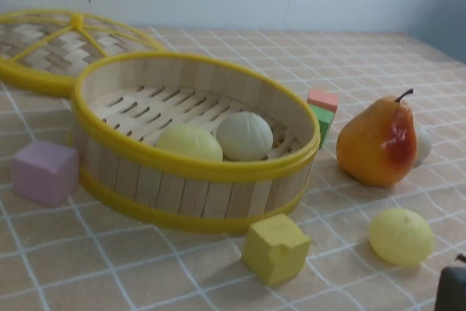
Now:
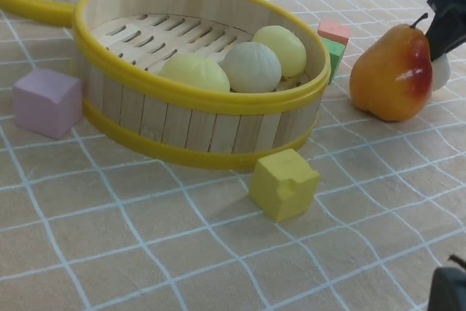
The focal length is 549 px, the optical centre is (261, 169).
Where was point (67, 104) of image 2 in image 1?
[64, 174]
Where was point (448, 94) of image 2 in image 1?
[435, 157]
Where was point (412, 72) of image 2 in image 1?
[395, 142]
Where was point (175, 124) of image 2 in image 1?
[168, 190]
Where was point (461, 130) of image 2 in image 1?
[449, 192]
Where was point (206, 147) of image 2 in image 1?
[199, 213]
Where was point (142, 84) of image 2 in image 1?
[137, 153]
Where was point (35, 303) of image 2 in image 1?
out of view
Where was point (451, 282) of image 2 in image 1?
on the gripper
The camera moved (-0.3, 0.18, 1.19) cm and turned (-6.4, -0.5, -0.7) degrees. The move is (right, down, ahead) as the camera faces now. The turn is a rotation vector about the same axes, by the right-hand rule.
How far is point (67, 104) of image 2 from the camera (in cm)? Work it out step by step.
Match in image 1: (64, 174)
Lens distortion: small
With the camera's turn undone = (64, 174) rotated by (6.4, 0.5, 0.7) degrees = (69, 110)
Shift in y = 110 - 104 = 6 px, too small to triangulate
Depth ~ 40.4 cm
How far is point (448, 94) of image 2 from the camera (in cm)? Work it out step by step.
Match in image 1: (435, 157)
Lens distortion: small
With the camera's turn undone = (435, 157) rotated by (6.4, 0.5, 0.7) degrees = (442, 97)
Shift in x = 442 - 448 = -6 px, too small to triangulate
Depth ~ 66.8 cm
